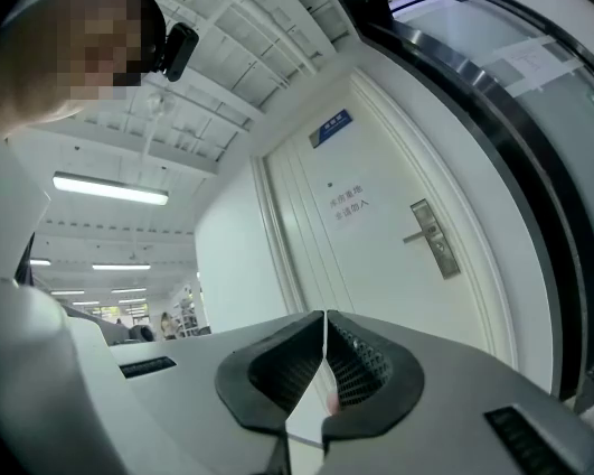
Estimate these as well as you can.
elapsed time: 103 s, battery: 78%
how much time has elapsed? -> 103 seconds
Compare the spot at (360, 166) with the lock plate at (437, 238): which one is closer to the camera? -> lock plate at (437, 238)
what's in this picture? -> a gripper is in front of a closed white door with a metal handle, inside a building with long ceiling lights.
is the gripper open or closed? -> it looks closed, with the fingertips meeting at the front.
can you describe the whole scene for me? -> a gripper with dark, textured fingertips points toward a white door that has a blue sign, some printed characters and a metal lever handle. to the left, a bright open room stretches back under a white ceiling with beams and long tube lights. part of a person, with a blurred patch over them, shows in the top left corner.
